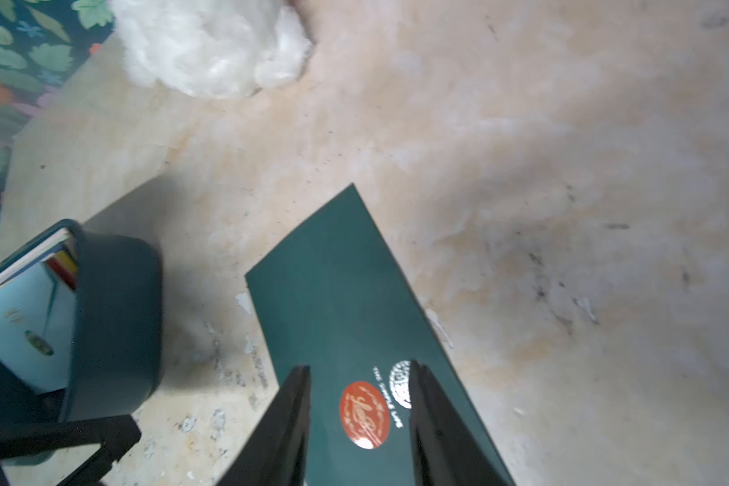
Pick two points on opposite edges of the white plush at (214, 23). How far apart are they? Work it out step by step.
Actual size ≈ 12.3 cm
Opposite edges: (116, 23), (300, 23)
Size in pixels = 300 - 116 = 184 px
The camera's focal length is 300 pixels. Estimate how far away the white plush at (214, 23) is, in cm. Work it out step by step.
Distance = focal length · actual size / size in pixels = 300 · 12.3 / 184 = 20.1 cm
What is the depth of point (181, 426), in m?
0.237
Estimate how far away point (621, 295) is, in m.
0.124
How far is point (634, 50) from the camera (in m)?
0.136
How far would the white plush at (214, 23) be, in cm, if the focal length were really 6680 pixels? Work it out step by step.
Distance = focal length · actual size / size in pixels = 6680 · 12.3 / 184 = 446.5 cm
